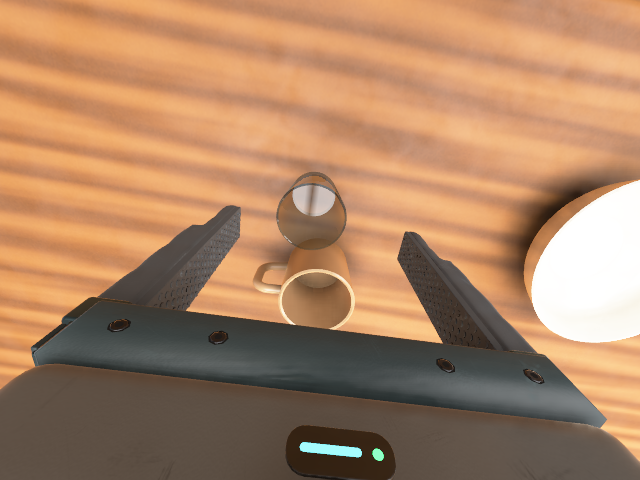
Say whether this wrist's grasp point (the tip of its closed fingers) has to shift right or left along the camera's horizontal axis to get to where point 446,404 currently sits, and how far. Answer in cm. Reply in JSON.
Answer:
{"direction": "right", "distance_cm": 2.7}

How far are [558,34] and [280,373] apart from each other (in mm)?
427

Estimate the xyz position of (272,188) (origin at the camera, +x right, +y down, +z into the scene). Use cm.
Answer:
(-6.1, -6.6, 35.8)

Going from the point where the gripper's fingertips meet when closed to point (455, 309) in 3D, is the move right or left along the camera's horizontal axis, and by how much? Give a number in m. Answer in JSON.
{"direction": "right", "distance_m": 0.060}

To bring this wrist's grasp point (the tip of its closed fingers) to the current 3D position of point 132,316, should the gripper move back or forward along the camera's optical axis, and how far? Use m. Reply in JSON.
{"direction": "back", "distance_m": 0.137}

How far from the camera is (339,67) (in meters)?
0.306

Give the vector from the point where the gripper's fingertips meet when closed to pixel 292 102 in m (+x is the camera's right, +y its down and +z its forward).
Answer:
(-0.033, -0.153, 0.112)

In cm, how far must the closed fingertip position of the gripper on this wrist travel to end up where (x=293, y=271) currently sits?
11.2

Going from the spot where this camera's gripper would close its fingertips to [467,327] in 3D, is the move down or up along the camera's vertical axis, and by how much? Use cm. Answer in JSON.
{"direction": "down", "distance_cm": 4.1}

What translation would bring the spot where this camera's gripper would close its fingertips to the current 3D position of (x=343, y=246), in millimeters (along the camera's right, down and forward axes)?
(32, 14, 181)

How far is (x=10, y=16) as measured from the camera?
0.290 m

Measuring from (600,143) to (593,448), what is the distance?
0.428m

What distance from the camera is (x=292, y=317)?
0.329 meters

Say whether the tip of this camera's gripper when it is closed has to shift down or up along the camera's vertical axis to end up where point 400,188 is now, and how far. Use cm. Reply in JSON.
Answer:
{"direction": "up", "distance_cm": 6.2}

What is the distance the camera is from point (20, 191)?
361 millimetres

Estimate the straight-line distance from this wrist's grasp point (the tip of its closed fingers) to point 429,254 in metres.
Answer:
0.077

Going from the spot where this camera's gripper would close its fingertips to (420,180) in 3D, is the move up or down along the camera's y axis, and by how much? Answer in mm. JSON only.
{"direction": "up", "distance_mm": 71}

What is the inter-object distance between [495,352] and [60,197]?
0.491 m

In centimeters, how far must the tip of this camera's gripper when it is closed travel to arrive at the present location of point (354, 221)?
17.4

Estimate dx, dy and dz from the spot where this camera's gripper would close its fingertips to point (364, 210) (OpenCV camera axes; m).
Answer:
(0.058, -0.035, 0.161)
